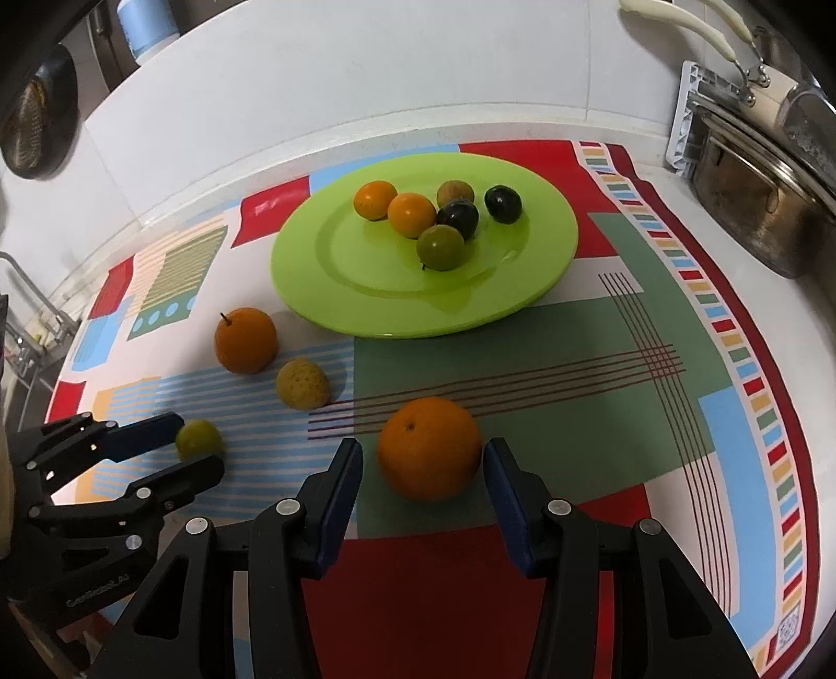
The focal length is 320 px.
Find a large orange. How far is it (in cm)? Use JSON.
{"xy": [428, 444], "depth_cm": 10.8}
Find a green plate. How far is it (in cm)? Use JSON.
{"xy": [349, 274], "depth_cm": 20.2}
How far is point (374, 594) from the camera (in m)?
0.11
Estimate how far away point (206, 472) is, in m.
0.12
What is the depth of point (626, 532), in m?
0.07
